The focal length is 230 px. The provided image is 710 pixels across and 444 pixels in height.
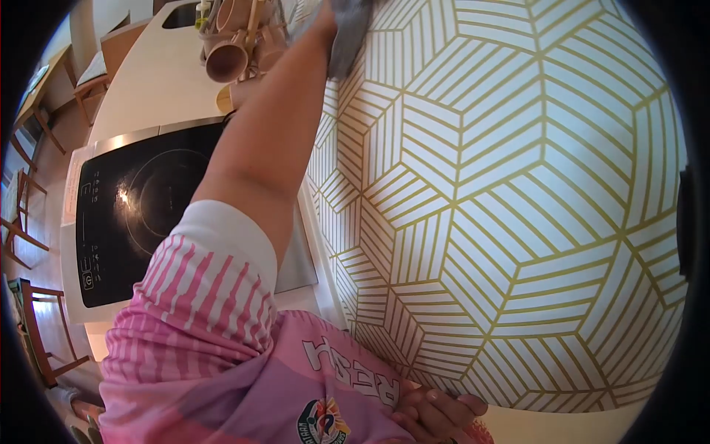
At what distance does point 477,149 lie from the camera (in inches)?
5.23

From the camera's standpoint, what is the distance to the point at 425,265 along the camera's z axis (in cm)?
19.7

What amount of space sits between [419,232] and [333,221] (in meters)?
0.17

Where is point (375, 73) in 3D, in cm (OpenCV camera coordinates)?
(2.9, -16.1, 20.6)

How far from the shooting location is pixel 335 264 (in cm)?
37.3

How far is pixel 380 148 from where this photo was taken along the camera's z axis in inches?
8.87

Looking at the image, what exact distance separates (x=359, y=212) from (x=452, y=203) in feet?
0.45

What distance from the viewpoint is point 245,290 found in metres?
0.13

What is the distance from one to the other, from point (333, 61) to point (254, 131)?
0.415ft

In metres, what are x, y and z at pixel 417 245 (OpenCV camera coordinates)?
(0.064, 0.021, 0.204)

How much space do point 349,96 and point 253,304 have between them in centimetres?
25.5

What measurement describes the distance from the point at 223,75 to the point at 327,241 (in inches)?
15.40

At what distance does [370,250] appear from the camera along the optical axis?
273 millimetres

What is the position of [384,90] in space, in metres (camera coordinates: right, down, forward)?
(0.036, -0.133, 0.201)

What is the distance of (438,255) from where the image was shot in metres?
0.18

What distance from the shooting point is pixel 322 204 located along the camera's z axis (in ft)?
1.23

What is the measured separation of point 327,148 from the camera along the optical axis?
0.33 metres

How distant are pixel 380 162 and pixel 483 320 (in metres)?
0.18
